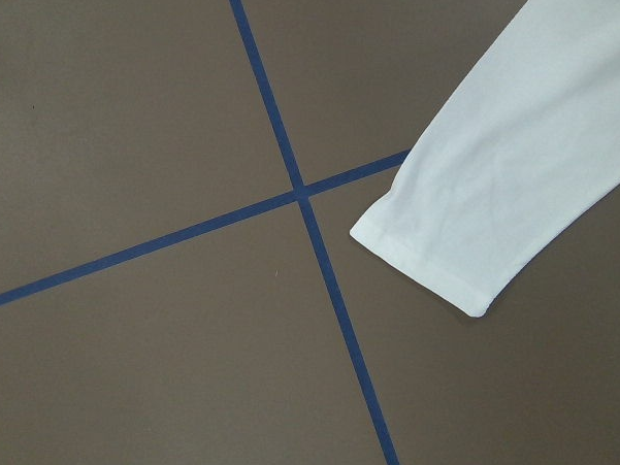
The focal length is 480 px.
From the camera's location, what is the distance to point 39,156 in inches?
17.39

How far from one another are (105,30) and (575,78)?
415 millimetres

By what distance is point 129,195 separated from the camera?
43.3 centimetres

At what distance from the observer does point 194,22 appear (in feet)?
1.417

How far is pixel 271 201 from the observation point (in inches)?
16.55

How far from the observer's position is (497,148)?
0.401 meters

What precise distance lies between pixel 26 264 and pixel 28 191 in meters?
0.067

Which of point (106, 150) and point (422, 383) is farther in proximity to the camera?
point (106, 150)

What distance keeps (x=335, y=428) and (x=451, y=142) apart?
10.32 inches

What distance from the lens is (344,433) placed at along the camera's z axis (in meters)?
0.409

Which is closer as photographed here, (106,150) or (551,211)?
(551,211)

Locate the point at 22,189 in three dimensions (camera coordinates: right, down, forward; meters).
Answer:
(-0.264, -0.040, 0.442)

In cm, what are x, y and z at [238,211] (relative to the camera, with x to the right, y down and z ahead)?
(-6.3, -1.8, 42.3)

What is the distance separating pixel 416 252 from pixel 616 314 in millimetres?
170

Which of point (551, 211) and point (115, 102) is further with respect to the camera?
point (115, 102)

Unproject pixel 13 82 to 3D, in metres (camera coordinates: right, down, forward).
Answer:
(-0.275, -0.139, 0.447)

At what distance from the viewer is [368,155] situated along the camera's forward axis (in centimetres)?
41.4

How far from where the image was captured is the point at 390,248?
40.7 centimetres

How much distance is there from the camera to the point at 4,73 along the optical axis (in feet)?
1.469

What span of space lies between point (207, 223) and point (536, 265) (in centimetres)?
28.3

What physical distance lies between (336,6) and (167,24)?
153 millimetres
